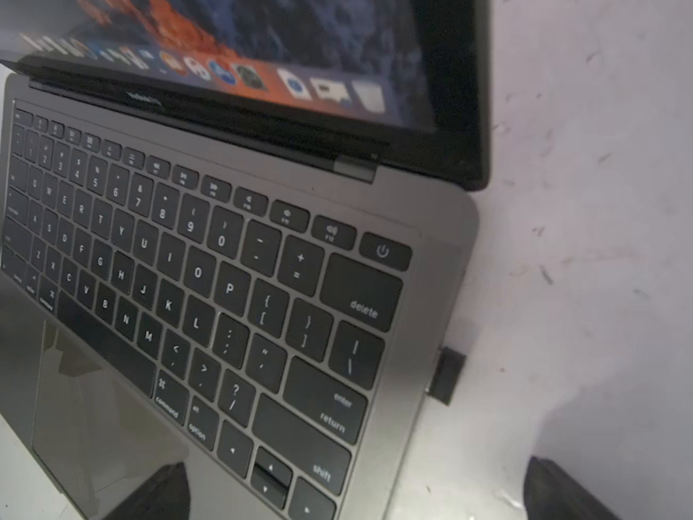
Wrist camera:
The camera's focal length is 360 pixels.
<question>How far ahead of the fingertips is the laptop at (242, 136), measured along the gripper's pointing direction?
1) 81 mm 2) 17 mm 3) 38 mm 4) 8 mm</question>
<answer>1</answer>
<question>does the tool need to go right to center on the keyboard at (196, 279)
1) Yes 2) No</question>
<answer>2</answer>
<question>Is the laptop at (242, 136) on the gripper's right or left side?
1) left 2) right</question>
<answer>1</answer>
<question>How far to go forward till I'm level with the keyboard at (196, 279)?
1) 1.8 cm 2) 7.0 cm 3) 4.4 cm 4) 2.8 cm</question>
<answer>2</answer>
